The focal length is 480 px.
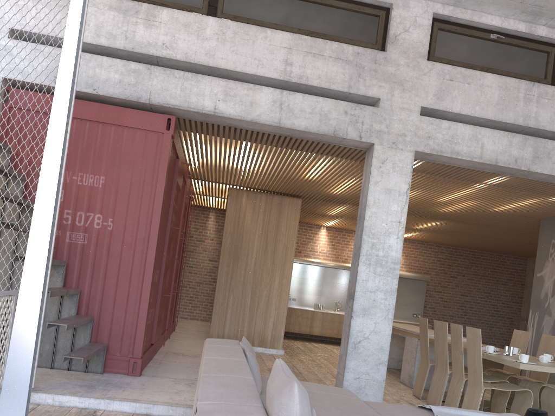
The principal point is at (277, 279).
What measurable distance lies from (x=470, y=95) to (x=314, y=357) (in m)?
5.75

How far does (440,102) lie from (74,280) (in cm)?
493

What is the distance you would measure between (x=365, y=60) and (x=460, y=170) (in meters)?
1.98

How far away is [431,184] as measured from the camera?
7446 millimetres

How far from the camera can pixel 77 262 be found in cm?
550

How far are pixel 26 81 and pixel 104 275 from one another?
2.32 meters

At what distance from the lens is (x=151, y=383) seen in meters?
5.27

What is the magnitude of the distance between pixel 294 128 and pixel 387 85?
50.7 inches

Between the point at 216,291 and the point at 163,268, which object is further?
the point at 216,291

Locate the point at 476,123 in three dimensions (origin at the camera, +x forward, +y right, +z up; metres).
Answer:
(6.19, 2.59, 2.04)

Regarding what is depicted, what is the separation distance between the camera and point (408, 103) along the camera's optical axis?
587 cm

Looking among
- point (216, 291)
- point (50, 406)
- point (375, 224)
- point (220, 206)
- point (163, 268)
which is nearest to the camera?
point (50, 406)

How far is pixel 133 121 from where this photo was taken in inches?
218

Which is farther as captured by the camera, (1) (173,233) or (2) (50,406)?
(1) (173,233)

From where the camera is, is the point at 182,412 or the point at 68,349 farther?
the point at 68,349

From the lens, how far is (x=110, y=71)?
542 centimetres

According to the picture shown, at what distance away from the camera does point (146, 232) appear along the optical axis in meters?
5.60

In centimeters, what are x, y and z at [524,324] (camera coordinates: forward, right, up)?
(1436, 748, -135)

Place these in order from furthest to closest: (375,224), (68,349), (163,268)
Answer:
(163,268), (375,224), (68,349)

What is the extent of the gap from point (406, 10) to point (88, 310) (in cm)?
529

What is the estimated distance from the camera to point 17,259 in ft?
14.7

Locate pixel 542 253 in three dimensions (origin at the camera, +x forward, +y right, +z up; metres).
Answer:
(8.67, 4.84, 0.48)

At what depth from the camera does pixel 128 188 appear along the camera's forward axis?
5.57 m
